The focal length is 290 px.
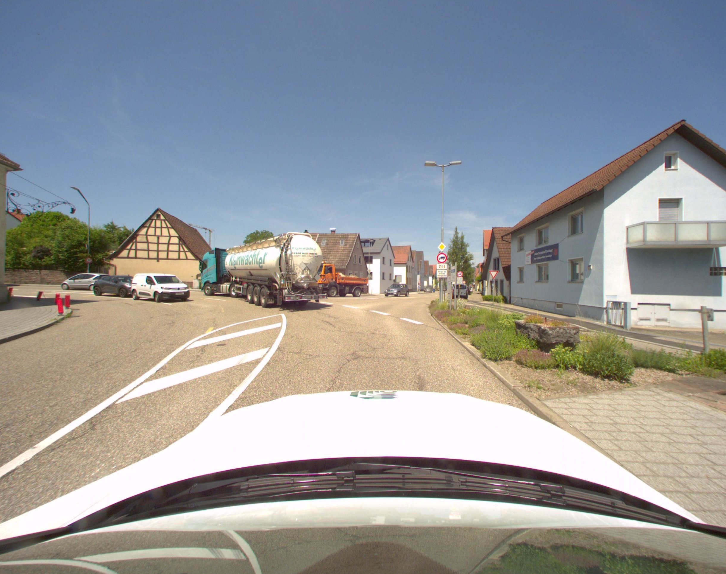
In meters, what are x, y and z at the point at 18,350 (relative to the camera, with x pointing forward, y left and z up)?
(6.56, 7.59, -1.38)

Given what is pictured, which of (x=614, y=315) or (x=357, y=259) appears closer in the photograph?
(x=614, y=315)

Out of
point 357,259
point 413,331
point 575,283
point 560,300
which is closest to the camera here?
point 413,331

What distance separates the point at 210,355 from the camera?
607 cm

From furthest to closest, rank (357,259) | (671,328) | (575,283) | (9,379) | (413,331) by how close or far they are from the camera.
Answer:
(357,259)
(575,283)
(671,328)
(413,331)
(9,379)

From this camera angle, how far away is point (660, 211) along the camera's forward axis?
13191mm

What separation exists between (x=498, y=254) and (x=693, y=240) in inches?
698

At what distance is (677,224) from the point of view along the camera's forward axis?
474 inches

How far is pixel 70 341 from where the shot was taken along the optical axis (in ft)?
24.9

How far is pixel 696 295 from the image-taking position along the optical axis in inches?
506

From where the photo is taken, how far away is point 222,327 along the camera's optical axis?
9474 millimetres

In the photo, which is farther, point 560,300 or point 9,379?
point 560,300

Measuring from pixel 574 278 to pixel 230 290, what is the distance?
23199 mm

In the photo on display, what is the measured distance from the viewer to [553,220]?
1824 centimetres

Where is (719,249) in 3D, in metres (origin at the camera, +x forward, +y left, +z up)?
(12.71, -16.20, 1.68)

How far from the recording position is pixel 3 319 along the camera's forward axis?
34.7ft

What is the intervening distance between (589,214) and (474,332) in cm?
1300

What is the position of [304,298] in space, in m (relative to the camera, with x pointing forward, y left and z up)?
(14.08, 2.84, -0.56)

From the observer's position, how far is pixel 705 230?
467 inches

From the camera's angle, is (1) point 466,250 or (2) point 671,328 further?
(1) point 466,250

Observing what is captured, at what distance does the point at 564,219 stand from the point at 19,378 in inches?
865

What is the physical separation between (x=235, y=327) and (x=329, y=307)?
6.37 metres

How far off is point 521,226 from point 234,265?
70.7 feet
